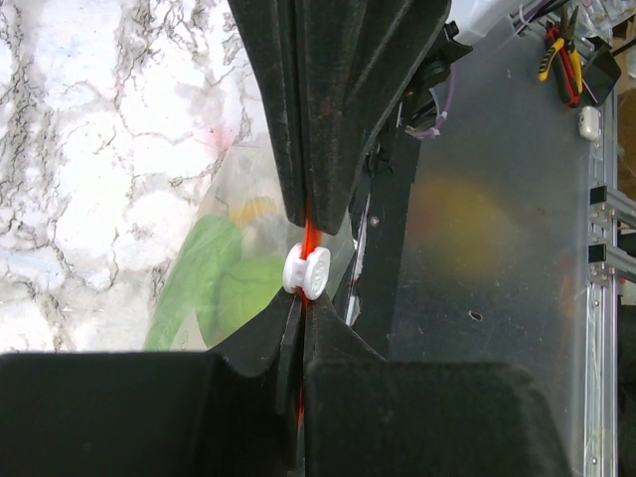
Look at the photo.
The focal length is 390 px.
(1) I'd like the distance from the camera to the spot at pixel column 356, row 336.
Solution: It's about 3.6 inches away.
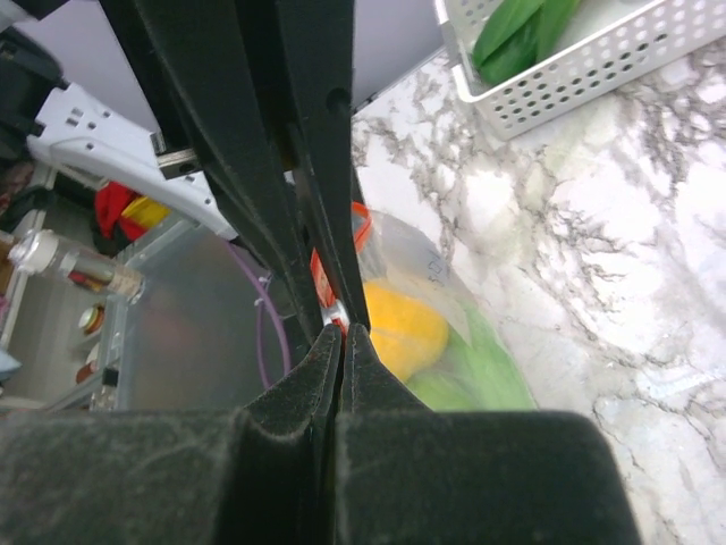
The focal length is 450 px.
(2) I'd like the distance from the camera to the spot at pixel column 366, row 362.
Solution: It's about 4.2 inches away.
